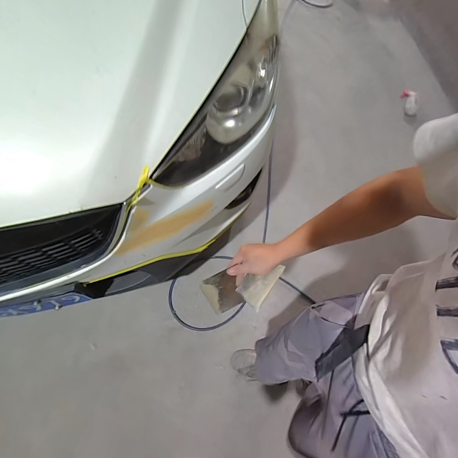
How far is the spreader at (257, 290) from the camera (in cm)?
57.4
